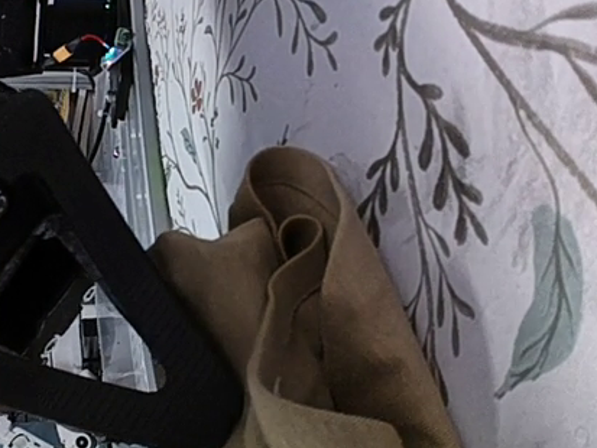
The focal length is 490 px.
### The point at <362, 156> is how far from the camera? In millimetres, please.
Approximately 94mm.

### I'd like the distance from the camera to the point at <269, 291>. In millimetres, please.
Approximately 93mm.

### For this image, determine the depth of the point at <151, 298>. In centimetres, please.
Approximately 8.9cm.

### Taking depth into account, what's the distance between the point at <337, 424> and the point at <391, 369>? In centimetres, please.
Approximately 1.3cm.

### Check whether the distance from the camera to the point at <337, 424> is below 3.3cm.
Nope.

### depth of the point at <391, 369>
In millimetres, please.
Approximately 77mm.

